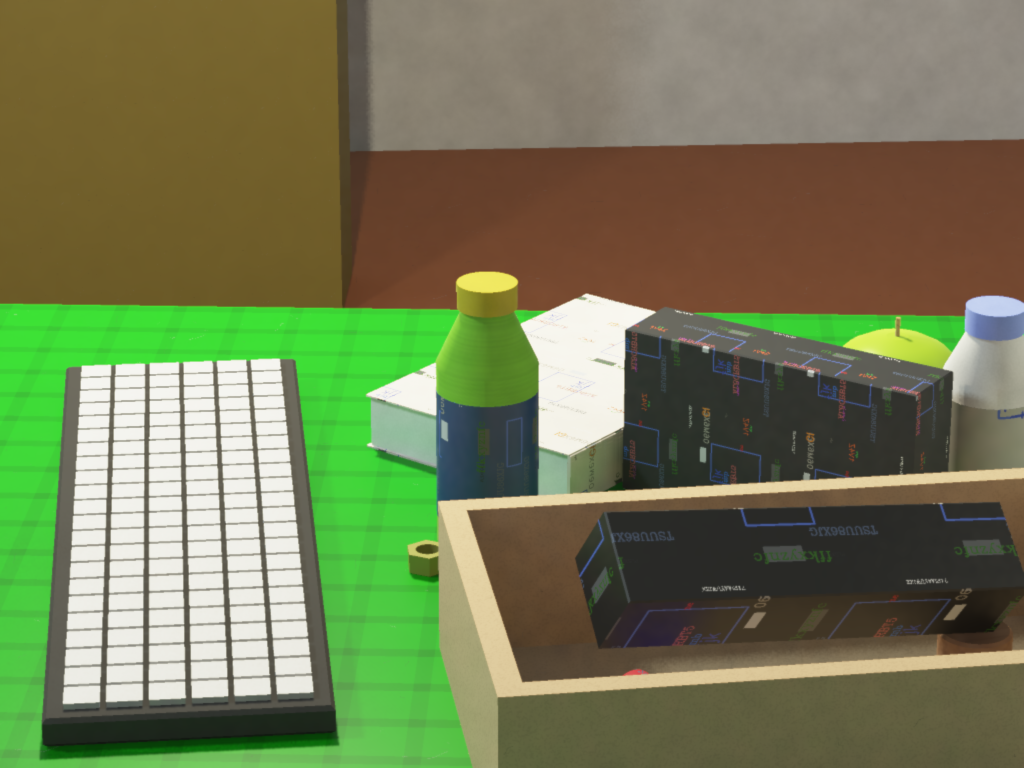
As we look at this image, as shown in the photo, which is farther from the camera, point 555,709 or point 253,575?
point 253,575

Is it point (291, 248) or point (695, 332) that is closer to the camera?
point (695, 332)

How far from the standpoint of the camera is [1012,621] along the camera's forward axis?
5.045 feet

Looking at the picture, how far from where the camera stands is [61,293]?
3.731 metres

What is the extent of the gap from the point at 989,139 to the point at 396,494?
280.3 cm

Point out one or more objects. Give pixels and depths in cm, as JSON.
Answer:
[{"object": "box", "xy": [798, 573], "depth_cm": 139.1}, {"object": "keyboard", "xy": [185, 559], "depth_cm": 157.6}]

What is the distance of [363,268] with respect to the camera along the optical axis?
3.882 meters

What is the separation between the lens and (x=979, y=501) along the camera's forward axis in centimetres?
151.8

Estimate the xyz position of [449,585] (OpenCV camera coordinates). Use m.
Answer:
(-0.028, 0.092, 1.462)

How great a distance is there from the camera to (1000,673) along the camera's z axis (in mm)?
1336

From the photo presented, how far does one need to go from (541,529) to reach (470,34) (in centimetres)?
283.1

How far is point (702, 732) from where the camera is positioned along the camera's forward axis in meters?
1.326

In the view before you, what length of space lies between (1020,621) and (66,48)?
226.8cm

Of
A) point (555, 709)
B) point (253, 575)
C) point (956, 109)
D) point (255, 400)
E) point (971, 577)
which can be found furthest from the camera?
point (956, 109)

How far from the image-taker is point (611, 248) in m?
3.951

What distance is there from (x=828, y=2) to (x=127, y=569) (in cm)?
285.7

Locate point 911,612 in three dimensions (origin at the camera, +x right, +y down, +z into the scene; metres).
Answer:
(0.177, 0.101, 1.421)

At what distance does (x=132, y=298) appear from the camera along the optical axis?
3731 mm
